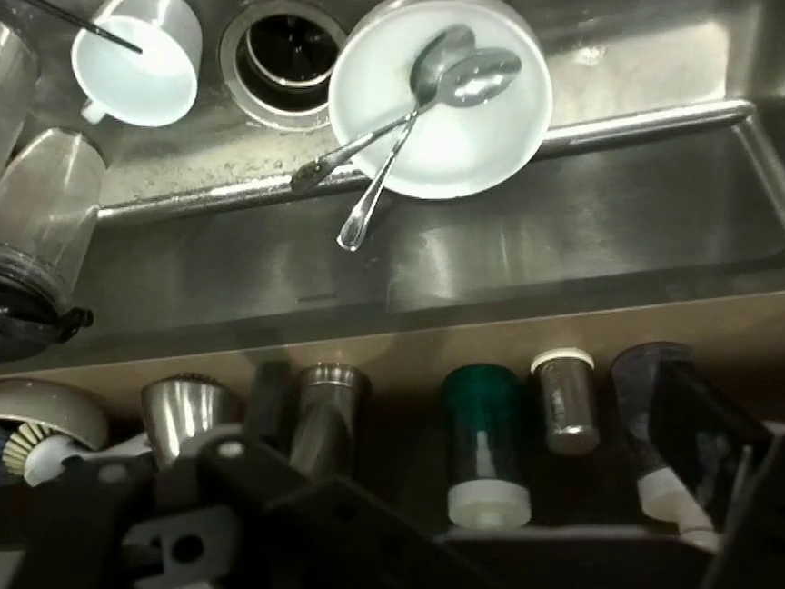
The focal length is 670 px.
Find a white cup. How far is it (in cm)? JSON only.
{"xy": [156, 93], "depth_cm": 47.7}
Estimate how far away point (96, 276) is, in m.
0.64
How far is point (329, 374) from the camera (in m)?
0.54
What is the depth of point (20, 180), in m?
0.54
